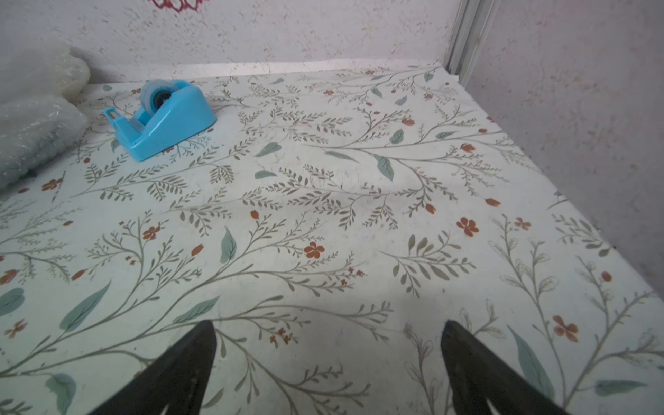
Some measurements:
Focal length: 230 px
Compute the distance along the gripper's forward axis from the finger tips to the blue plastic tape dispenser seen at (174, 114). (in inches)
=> It's 8.2 in.
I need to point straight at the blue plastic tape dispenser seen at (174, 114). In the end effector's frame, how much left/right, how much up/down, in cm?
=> It's 17.5 cm left and 5.5 cm up in the gripper's frame.
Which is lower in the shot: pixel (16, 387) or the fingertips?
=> Pixel (16, 387) is lower in the shot.
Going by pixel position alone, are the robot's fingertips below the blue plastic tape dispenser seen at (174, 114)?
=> Yes.
